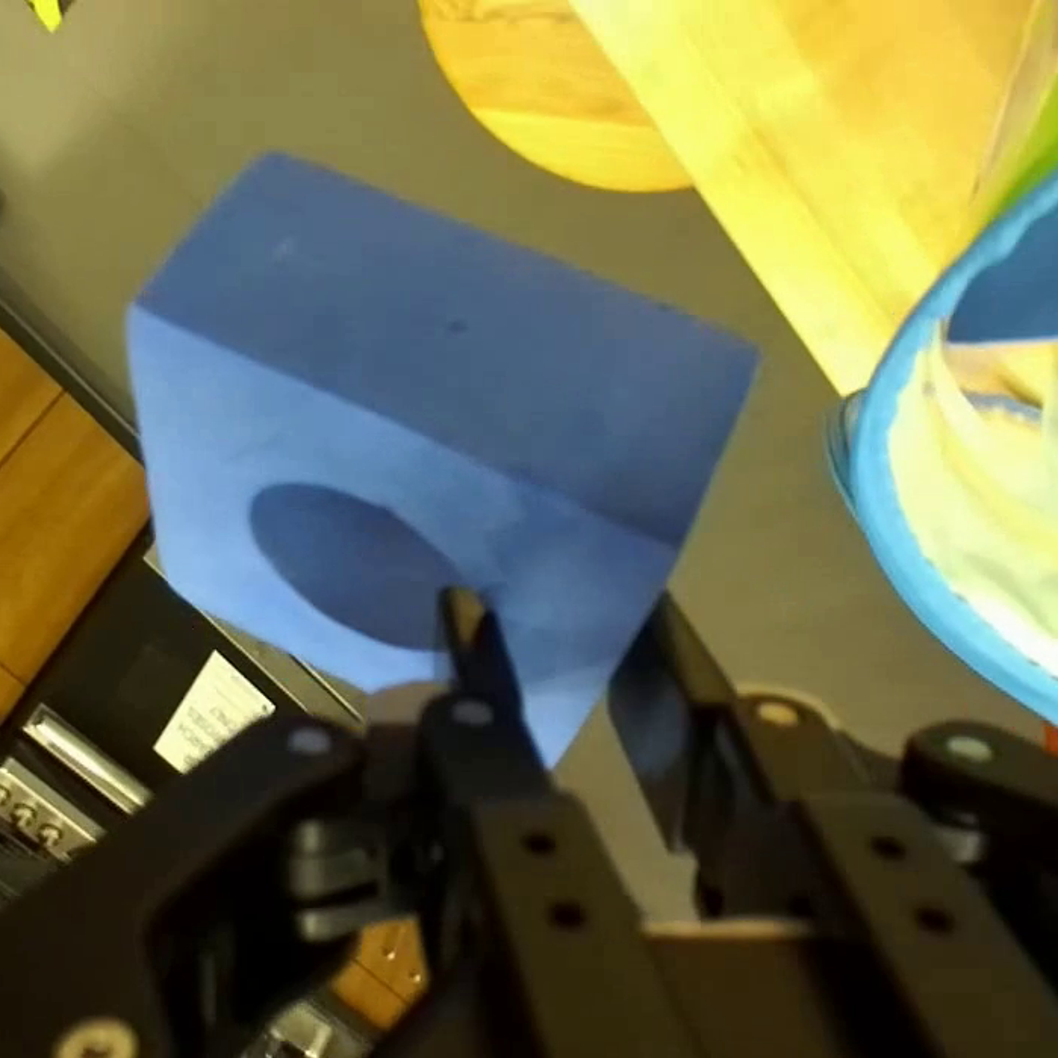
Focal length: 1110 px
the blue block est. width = 80 mm
